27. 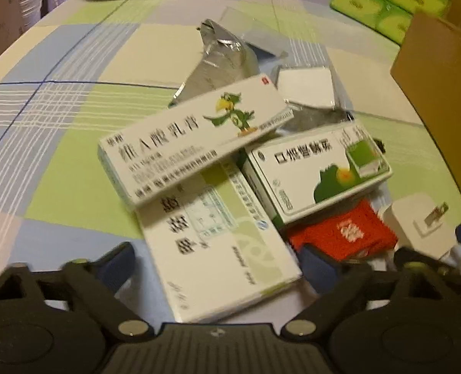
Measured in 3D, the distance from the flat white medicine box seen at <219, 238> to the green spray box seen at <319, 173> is 81 mm.
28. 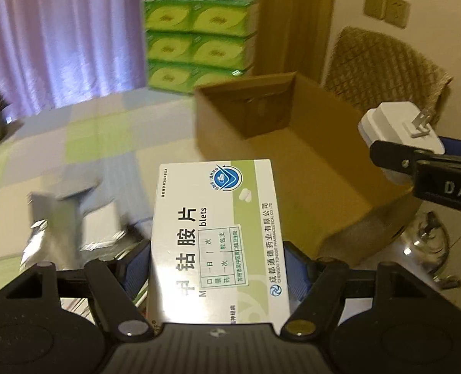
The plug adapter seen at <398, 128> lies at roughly 184 mm from the camera.
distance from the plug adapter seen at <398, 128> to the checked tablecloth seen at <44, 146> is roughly 627 mm
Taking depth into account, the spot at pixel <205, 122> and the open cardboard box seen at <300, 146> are 216 mm apart.
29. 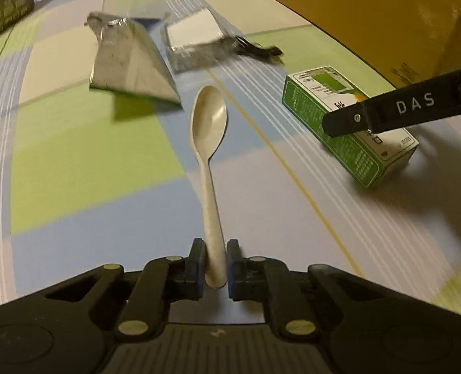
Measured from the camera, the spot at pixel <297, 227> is 187 mm away.
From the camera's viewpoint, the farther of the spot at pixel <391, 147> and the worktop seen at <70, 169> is the worktop seen at <70, 169>.
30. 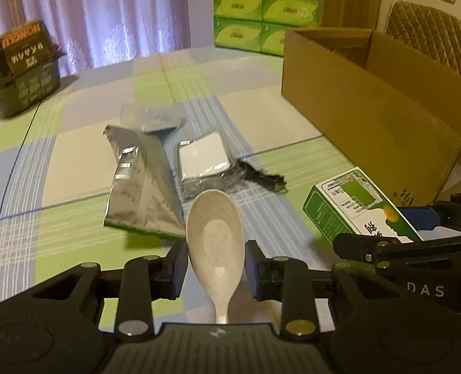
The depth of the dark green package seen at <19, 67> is 410 mm.
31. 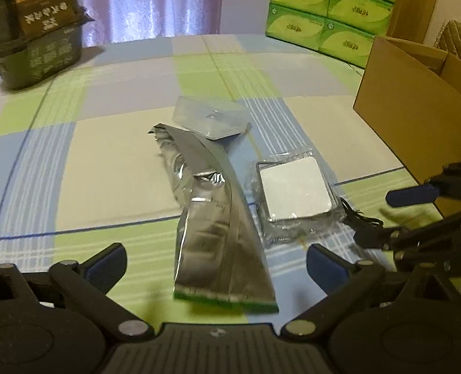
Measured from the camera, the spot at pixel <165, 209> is 255 mm away.
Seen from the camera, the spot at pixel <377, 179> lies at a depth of 309 mm.
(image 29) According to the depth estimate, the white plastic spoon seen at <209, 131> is 232 mm from the camera.
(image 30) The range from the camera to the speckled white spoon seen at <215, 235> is 160 mm.
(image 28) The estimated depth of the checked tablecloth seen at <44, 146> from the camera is 520 mm.
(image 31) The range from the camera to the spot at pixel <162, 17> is 1214 mm.
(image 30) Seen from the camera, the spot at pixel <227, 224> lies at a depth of 162 mm.
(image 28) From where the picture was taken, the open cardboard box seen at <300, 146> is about 560 mm away.
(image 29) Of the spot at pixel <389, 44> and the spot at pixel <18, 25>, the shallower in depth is the spot at pixel <389, 44>.
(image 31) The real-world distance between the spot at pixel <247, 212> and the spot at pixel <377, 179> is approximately 184 mm.
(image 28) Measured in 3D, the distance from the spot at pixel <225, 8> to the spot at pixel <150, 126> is 307 mm.
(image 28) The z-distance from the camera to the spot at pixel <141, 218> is 407 mm.
